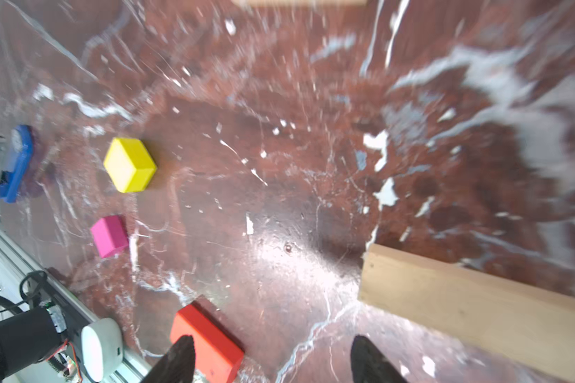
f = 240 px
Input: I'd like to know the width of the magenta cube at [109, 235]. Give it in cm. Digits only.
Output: 3.1
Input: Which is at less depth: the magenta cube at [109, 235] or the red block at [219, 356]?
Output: red block
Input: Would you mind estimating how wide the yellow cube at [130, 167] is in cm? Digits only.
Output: 3.5
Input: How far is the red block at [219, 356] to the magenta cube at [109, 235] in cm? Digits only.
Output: 14.6
